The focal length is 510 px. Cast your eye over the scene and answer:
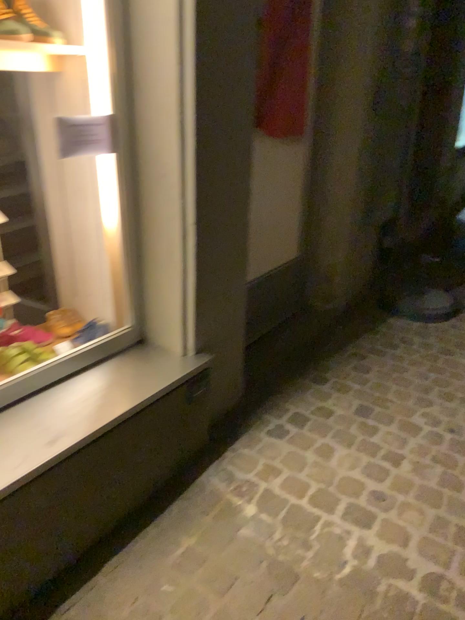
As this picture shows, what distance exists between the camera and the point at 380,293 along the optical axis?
330cm

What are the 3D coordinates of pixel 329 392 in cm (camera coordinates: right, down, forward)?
(45, 41, 235)

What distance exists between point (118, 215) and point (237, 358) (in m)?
0.76

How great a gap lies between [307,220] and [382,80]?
840 millimetres

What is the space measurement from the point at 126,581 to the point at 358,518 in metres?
0.76

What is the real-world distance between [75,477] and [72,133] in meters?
1.04

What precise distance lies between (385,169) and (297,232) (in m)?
0.60

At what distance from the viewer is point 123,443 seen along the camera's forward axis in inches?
62.6

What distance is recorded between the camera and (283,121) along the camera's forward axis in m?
1.83

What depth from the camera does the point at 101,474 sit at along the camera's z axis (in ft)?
5.06

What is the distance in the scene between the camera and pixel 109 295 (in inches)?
78.4

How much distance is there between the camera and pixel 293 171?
9.22ft

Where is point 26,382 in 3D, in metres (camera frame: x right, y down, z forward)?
(-0.63, 0.25, 1.58)

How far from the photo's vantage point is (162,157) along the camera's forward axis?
5.27 ft

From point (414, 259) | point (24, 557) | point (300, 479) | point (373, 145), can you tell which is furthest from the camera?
point (414, 259)

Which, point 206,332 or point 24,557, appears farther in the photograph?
point 206,332

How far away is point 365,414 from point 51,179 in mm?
1611

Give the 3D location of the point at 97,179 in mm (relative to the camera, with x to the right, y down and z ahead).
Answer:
(-507, -467, 1925)

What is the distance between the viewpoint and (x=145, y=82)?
5.19ft

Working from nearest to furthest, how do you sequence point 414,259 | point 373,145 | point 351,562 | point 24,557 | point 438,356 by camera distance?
point 24,557 < point 351,562 < point 438,356 < point 373,145 < point 414,259

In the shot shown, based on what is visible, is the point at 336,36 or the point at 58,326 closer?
the point at 58,326

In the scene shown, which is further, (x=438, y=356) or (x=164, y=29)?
(x=438, y=356)

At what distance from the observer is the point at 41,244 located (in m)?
2.09
